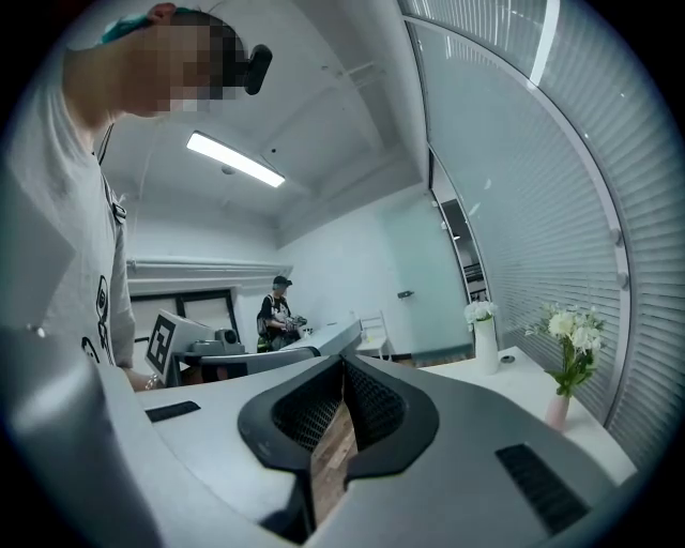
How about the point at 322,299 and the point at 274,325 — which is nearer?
the point at 274,325

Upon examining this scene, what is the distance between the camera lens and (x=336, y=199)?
108.52 inches

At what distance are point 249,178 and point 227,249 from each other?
1.276 m

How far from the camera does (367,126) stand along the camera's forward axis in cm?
175.4

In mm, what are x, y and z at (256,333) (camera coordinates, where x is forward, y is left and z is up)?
(2633, 1589, -1042)

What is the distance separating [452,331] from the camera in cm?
198.2

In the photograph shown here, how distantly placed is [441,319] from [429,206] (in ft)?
5.323

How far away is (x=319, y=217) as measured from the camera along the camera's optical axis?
2.930 metres

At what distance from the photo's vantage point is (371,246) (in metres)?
2.489

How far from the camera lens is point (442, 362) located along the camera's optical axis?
1.997m

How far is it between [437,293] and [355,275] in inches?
49.62

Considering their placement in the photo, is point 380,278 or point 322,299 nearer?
point 380,278

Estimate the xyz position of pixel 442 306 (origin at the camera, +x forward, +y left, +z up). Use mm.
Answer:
(2046, -1369, -431)

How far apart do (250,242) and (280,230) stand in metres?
0.744

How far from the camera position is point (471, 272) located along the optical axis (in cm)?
200.4

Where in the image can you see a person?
(276,311)

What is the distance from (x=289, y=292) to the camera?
3281mm
